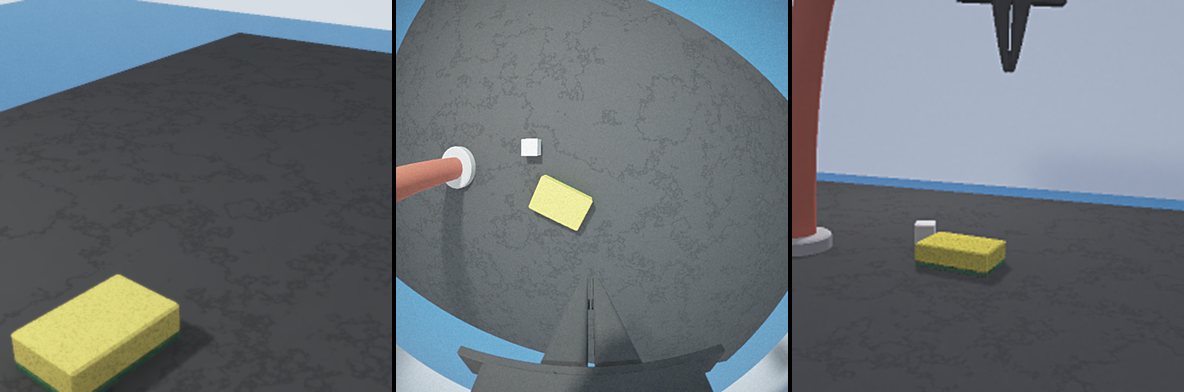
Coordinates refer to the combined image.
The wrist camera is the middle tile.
From the lens, the cube at 531,147 is about 333 mm away.
Of the point at 697,331 and the point at 507,97, the one nearer the lens is the point at 507,97.
As far as I can tell, the sponge at 560,202 is 356 mm from the camera.
As the crow flies, the sponge at 560,202 to the cube at 531,147 is 113 mm.
The direct distance between the point at 547,106 and the point at 641,194 works out to 249 mm.
The point at 734,263 is at a depth of 437 mm.
Looking through the camera, the point at 626,38 is about 309 mm away.
